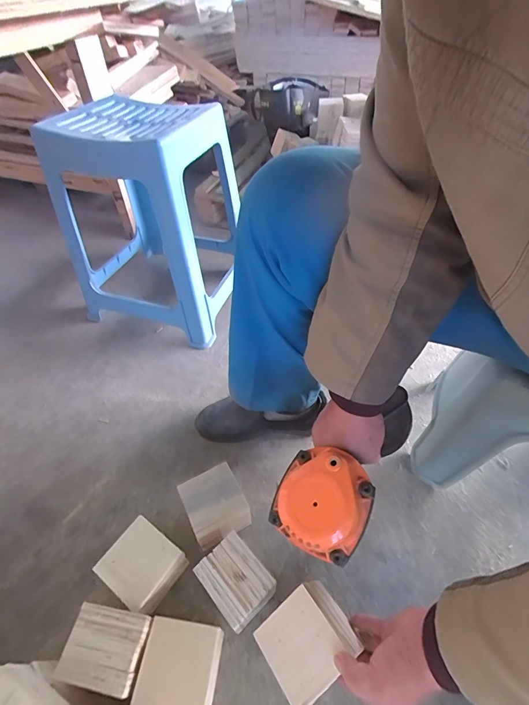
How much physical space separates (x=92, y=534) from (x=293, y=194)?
0.634 meters

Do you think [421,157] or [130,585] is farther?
[130,585]

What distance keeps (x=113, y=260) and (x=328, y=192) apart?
76.3 centimetres

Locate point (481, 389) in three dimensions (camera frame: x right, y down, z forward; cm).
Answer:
(31.9, 5.5, 50.7)

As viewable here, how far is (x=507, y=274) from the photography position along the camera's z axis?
22.0 centimetres

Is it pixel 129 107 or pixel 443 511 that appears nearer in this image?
pixel 443 511

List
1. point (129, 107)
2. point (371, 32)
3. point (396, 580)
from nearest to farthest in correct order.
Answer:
point (396, 580)
point (129, 107)
point (371, 32)

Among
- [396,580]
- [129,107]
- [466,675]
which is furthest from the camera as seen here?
[129,107]

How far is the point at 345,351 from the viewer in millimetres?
385

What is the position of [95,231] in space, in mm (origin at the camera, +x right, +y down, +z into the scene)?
(-588, -421, 1203)

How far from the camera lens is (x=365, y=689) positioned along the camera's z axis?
350 mm

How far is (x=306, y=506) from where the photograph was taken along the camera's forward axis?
1.200ft

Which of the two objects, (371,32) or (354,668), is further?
(371,32)

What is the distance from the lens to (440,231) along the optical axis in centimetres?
31.5

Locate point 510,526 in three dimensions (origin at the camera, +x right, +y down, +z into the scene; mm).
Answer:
(426, 302, 599)

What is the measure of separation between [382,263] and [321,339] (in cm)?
11.0

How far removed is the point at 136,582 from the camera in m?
0.492

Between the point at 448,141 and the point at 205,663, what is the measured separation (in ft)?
1.955

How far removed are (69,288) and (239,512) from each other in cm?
83.9

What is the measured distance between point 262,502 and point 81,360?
56.6 centimetres

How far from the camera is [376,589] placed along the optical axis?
0.553 m

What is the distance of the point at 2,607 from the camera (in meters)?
0.537

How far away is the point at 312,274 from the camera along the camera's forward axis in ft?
1.384
